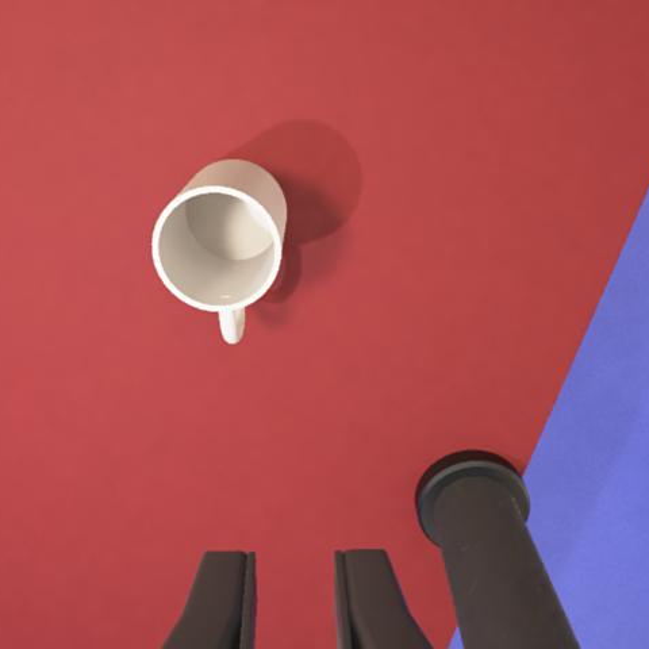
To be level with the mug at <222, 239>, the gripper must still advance 15.5 in.
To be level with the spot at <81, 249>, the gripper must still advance 15.8 in.
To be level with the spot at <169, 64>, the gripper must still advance 15.7 in.
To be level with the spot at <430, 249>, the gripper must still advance 15.4 in.
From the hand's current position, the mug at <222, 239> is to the left.
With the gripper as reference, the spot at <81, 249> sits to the left.
